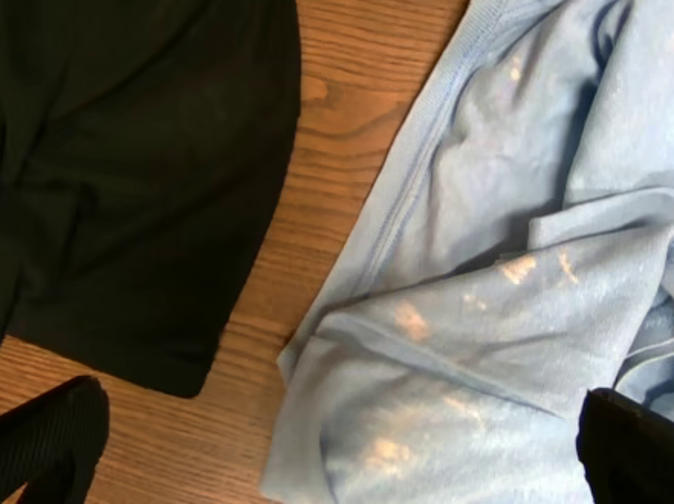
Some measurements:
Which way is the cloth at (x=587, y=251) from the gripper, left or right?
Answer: right
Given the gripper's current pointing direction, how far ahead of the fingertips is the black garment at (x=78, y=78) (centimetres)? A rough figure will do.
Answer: about 17 cm
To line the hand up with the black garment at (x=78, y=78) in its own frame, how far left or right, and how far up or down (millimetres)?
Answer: left: 129 mm, up: 34 mm
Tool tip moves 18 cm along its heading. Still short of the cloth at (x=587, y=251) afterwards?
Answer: no
